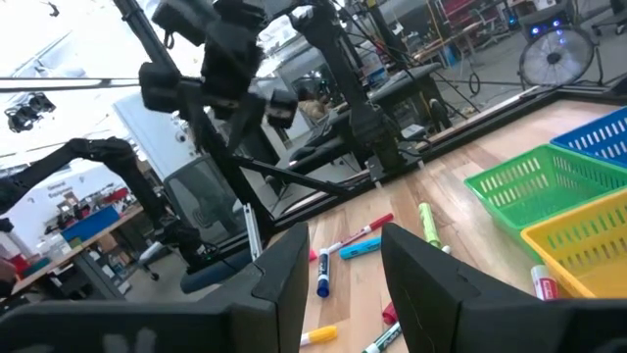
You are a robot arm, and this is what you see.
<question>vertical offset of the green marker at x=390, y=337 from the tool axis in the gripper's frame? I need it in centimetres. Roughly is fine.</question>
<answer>down 21 centimetres</answer>
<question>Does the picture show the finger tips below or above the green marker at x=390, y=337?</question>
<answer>above</answer>
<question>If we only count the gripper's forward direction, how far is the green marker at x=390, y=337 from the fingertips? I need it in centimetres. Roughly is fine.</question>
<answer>15 centimetres</answer>
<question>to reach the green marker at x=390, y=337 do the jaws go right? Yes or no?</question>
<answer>yes</answer>
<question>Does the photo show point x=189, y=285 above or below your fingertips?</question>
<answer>below</answer>
